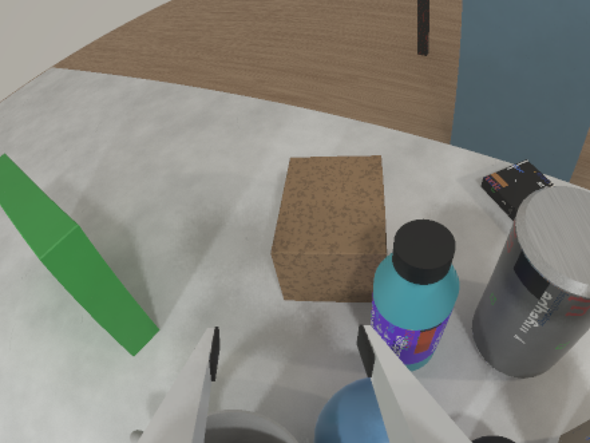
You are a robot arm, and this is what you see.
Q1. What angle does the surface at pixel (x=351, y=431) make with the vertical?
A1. about 65 degrees

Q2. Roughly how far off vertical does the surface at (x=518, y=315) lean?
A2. about 0 degrees

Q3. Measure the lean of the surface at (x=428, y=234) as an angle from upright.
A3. about 90 degrees

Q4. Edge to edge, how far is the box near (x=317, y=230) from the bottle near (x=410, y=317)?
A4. about 1.0 cm

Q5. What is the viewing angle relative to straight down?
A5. about 43 degrees

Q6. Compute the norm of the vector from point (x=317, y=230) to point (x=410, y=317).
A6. about 9.1 cm

